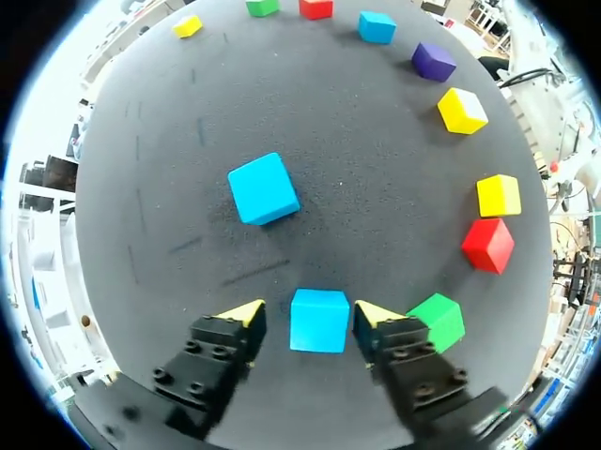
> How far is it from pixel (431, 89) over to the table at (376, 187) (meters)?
0.126 meters
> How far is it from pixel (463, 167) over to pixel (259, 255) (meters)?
0.176 meters
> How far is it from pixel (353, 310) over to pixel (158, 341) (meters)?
0.190 meters
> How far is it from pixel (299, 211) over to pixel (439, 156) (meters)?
0.119 meters
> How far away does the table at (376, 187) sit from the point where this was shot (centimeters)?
12.5 centimeters
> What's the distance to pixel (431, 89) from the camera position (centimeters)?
12.4 centimeters
